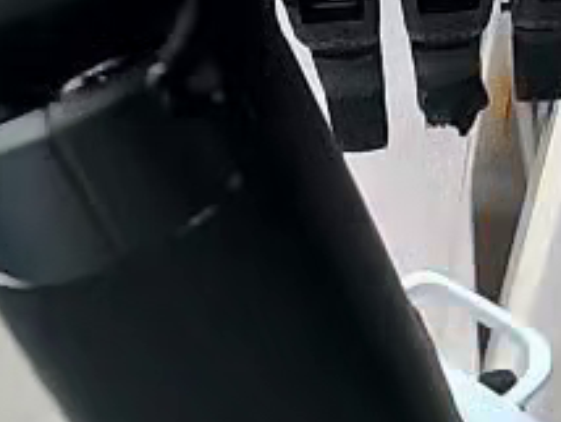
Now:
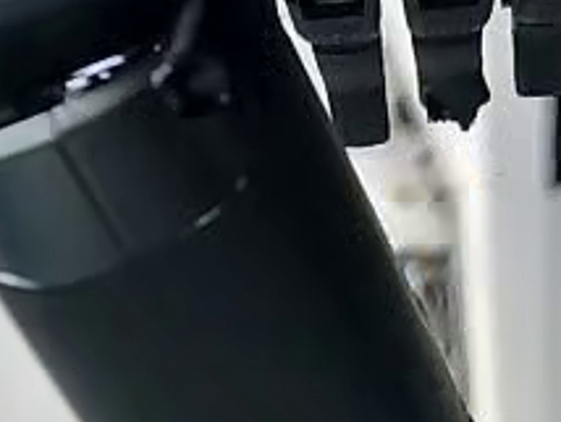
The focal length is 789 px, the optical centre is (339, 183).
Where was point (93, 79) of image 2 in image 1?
moved
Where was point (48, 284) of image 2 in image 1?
on the gripper
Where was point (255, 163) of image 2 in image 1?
on the gripper
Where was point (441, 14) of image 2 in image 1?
on the gripper
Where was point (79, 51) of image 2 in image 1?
on the gripper
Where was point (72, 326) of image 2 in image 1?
on the gripper
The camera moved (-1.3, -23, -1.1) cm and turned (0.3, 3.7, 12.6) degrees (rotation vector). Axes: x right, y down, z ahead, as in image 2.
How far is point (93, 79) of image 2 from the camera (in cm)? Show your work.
Match in image 1: it moved, so can't triangulate
Depth: about 6.5 cm
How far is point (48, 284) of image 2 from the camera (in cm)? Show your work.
Match in image 1: it moves with the camera, so can't triangulate
Depth: about 7.1 cm
